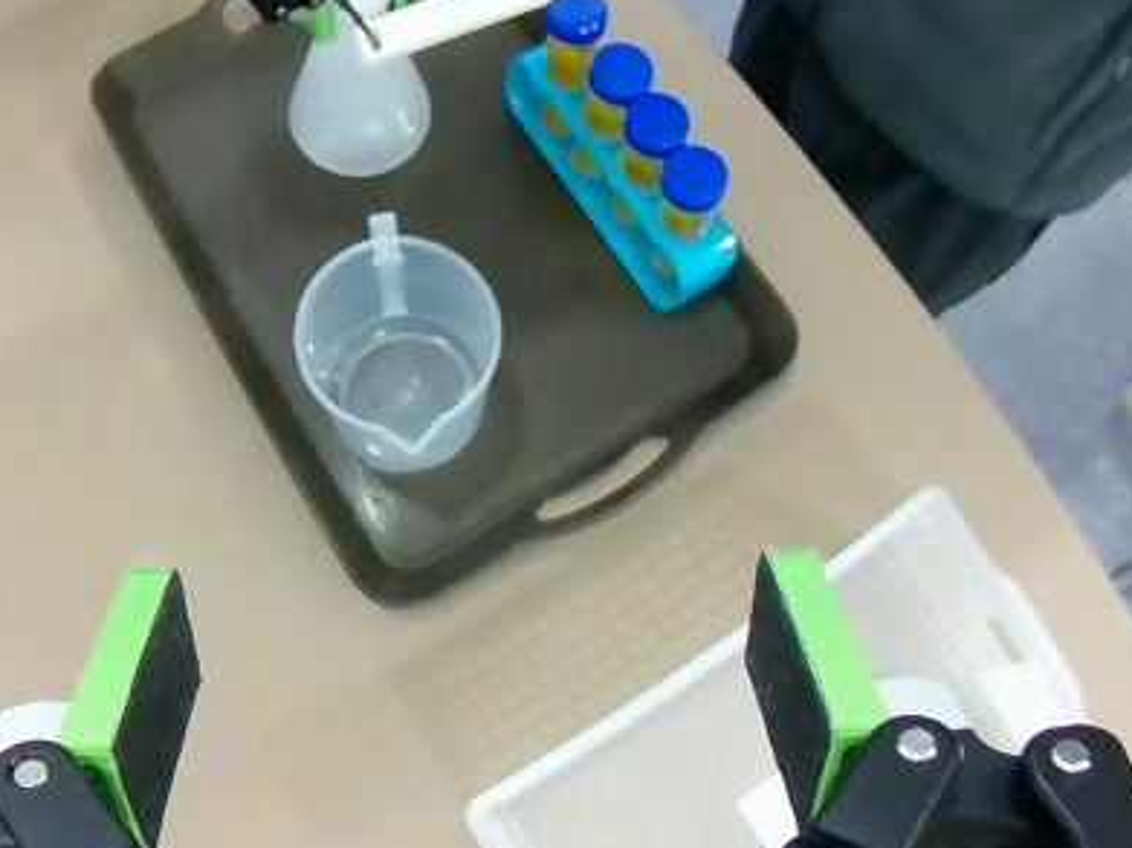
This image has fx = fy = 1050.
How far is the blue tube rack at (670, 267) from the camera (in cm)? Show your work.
Physical size ≈ 17.3 cm
Edge pixels: (531, 50), (708, 289)
Size in the image = sqrt((708 - 531)^2 + (289 - 50)^2) = 297 px
Depth = focal length * physical size / size in the image = 1050 * 17.3 / 297 = 61.2 cm
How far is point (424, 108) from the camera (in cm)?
60.9
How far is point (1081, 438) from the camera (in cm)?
149.3
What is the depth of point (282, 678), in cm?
53.3
